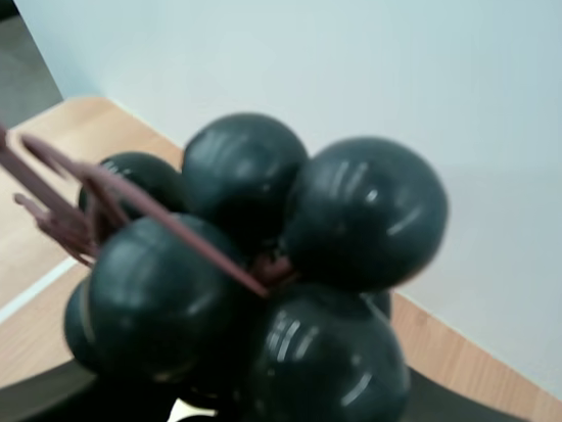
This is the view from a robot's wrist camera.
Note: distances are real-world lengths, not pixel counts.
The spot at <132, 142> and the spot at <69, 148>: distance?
About 3.1 inches.
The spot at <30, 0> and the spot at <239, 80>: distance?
About 14.9 inches.
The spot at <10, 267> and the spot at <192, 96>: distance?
About 10.4 inches.
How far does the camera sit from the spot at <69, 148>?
About 20.9 inches.
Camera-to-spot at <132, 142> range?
About 21.5 inches.
